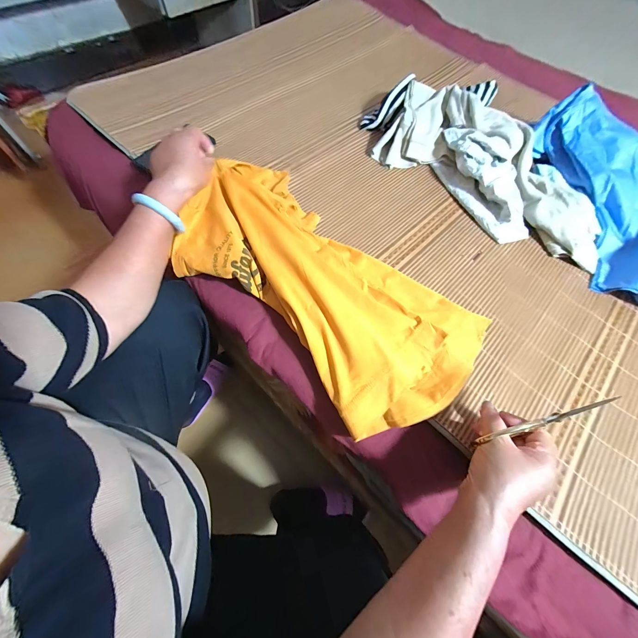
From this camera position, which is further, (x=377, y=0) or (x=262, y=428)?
(x=377, y=0)

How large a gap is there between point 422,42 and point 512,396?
0.975 m

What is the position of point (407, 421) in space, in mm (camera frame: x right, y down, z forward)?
(113, 130, 345)

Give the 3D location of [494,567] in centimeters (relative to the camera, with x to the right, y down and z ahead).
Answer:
(14.8, 21.0, 22.9)

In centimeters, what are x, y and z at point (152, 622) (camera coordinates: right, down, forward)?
(-12.2, 22.2, 19.8)

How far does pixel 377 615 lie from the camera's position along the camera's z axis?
0.234m

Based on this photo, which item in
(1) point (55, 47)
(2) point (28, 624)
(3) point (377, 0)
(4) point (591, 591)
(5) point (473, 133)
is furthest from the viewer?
(1) point (55, 47)

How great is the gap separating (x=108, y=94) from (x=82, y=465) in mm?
817

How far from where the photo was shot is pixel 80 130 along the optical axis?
60.8cm

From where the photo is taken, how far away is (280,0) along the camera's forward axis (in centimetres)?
172.8

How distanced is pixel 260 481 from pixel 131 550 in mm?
539

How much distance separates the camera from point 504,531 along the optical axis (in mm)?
241

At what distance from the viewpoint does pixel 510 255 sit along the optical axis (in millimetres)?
512

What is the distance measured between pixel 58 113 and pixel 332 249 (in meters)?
0.723

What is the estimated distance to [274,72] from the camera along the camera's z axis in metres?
0.726

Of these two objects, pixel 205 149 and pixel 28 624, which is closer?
pixel 28 624

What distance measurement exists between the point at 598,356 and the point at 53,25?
92.24 inches

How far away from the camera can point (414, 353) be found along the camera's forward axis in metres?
0.394

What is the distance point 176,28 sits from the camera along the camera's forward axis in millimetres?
1372

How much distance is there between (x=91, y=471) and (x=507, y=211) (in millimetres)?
694

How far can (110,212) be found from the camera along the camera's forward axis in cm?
63.5

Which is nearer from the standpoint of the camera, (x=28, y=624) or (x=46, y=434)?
(x=28, y=624)

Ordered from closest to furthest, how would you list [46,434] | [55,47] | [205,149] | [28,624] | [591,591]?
1. [28,624]
2. [46,434]
3. [591,591]
4. [205,149]
5. [55,47]
